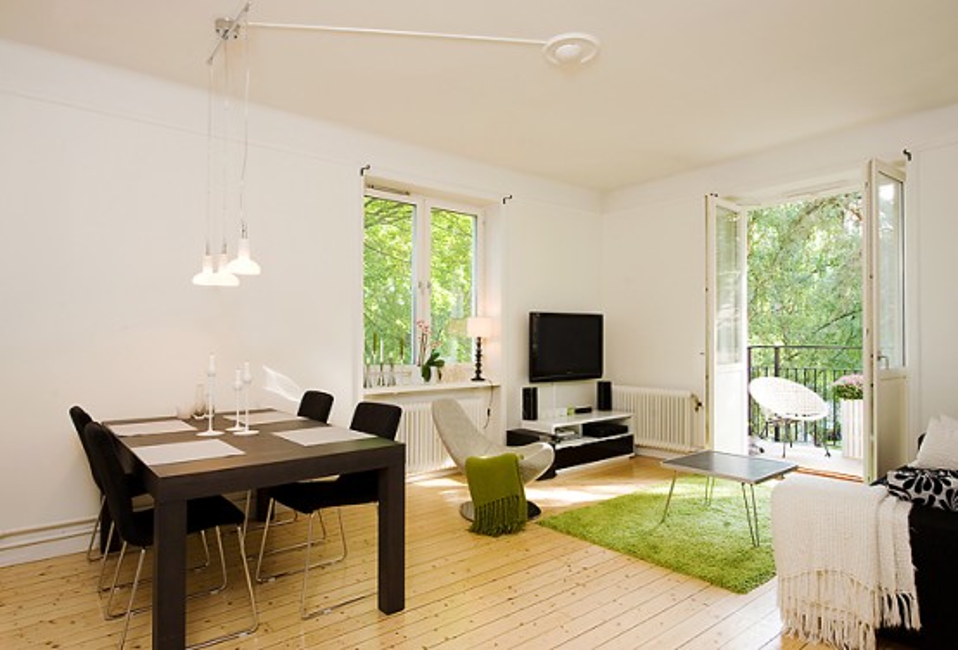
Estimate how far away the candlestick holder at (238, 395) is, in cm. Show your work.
Edge pixels: (241, 369), (231, 432)
Real size ≈ 34.5 cm
Size in pixels = √((241 - 231)² + (432 - 369)²) = 64 px
Focal length ≈ 570 px
Depth = focal length × real size / size in pixels = 570 × 34.5 / 64 = 307.3 cm
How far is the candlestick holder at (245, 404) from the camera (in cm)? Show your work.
Edge pixels: (243, 363), (251, 435)
Real size ≈ 37.7 cm
Size in pixels = √((251 - 243)² + (435 - 363)²) = 72 px
Depth = focal length × real size / size in pixels = 570 × 37.7 / 72 = 298.5 cm
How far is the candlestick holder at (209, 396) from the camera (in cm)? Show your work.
Edge pixels: (214, 356), (204, 436)
Real size ≈ 41.8 cm
Size in pixels = √((214 - 204)² + (436 - 356)²) = 81 px
Depth = focal length × real size / size in pixels = 570 × 41.8 / 81 = 294.1 cm
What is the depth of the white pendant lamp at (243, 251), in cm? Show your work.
Edge pixels: (241, 224), (258, 275)
Real size ≈ 26.3 cm
Size in pixels = √((258 - 241)² + (275 - 224)²) = 54 px
Depth = focal length × real size / size in pixels = 570 × 26.3 / 54 = 277.6 cm
